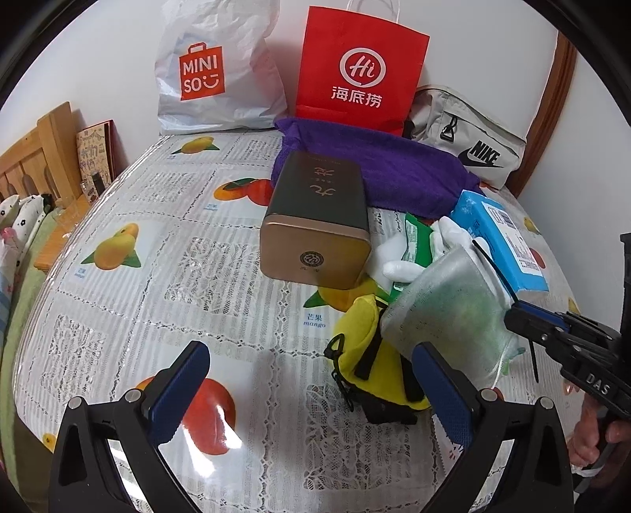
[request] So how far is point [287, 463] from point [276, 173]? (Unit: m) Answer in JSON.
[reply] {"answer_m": 0.279}
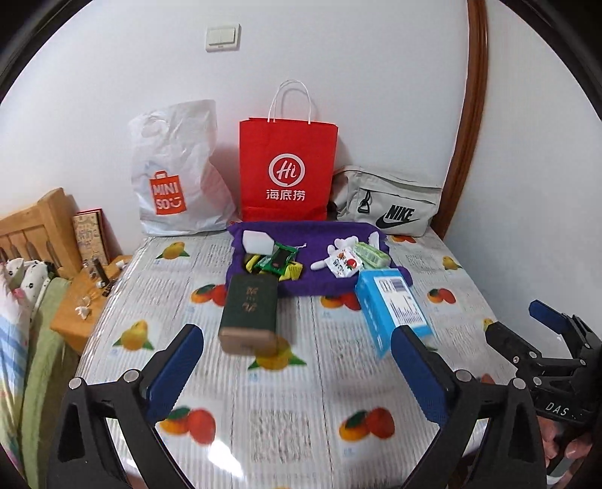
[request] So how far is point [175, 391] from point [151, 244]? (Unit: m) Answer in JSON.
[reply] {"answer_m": 0.543}
